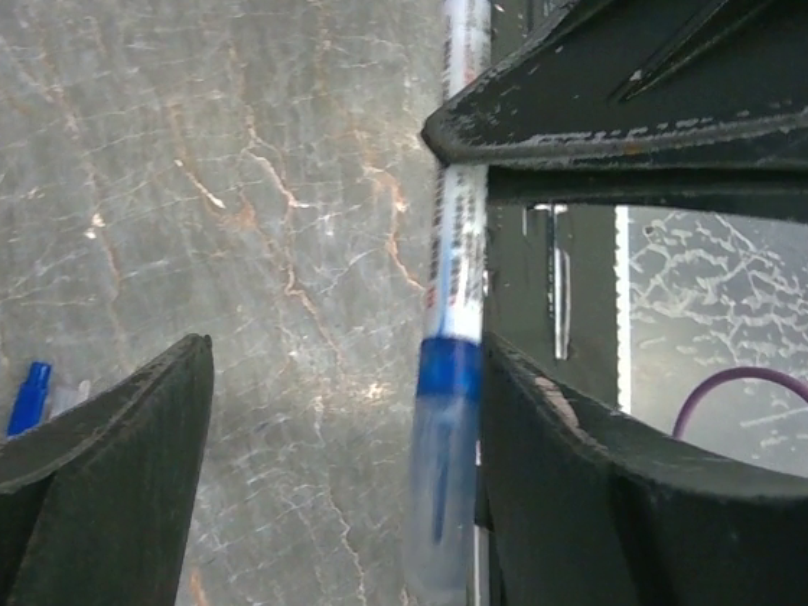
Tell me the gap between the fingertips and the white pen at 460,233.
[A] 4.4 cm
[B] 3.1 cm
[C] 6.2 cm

[A] 4.4 cm

